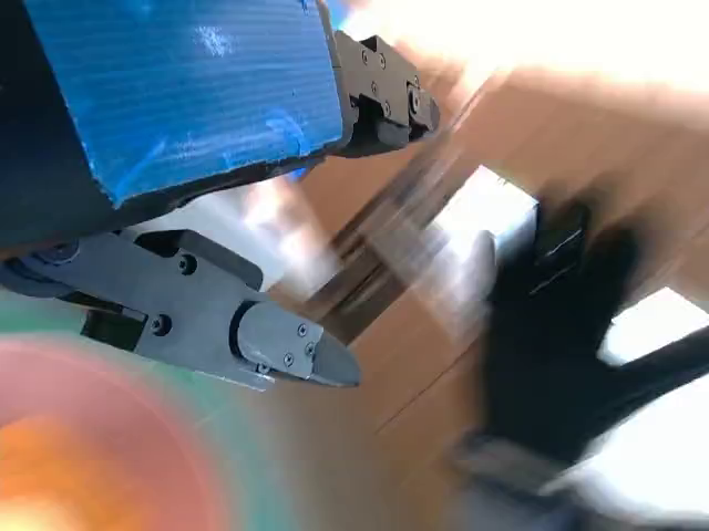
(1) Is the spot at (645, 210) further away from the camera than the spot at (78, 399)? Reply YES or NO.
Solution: YES
